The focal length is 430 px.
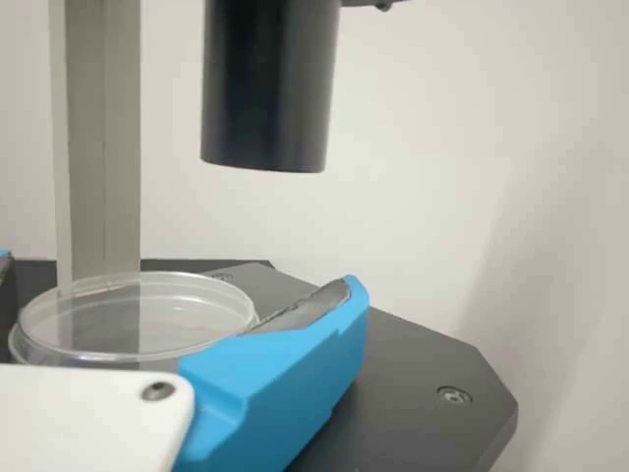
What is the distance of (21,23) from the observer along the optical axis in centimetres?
77.3

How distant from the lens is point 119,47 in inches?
8.91

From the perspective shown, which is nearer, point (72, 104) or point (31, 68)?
point (72, 104)

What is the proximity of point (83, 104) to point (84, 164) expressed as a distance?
0.03m

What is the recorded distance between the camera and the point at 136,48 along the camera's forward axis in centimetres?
23.2

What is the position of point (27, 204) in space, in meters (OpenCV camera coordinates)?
(-0.591, -0.064, 0.888)

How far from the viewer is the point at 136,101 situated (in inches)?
9.44

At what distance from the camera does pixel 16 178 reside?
0.87 m

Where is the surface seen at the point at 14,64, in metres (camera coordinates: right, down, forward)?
(-0.552, -0.314, 0.794)

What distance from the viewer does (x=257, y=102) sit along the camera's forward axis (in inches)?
4.79

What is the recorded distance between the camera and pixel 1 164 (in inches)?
33.52

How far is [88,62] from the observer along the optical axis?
21.9 cm

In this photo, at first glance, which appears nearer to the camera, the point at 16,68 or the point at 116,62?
the point at 116,62

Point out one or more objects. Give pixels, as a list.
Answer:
- petri dish (127,319)

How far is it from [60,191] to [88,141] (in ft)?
0.10

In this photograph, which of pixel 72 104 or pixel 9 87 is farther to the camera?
pixel 9 87

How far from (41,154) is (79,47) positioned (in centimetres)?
78.0

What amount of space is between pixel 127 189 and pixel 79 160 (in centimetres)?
2.9
